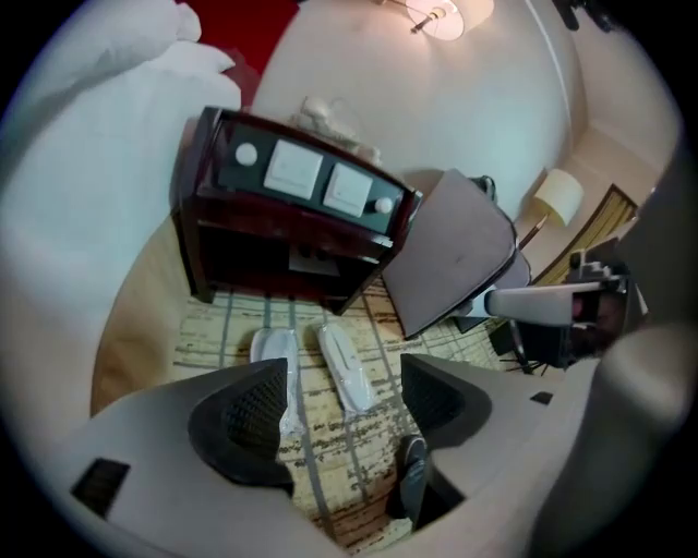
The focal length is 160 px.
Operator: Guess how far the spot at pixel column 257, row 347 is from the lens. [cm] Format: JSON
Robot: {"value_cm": 39.7}
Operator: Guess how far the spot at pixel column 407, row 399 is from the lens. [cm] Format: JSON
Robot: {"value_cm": 8.0}
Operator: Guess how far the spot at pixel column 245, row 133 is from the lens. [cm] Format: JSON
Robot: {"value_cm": 20.6}
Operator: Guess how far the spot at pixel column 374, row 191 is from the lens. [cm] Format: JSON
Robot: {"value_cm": 34.6}
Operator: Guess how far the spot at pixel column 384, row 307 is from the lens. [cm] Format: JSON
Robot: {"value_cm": 81.5}
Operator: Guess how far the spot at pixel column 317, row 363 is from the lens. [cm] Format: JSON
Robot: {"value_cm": 48.7}
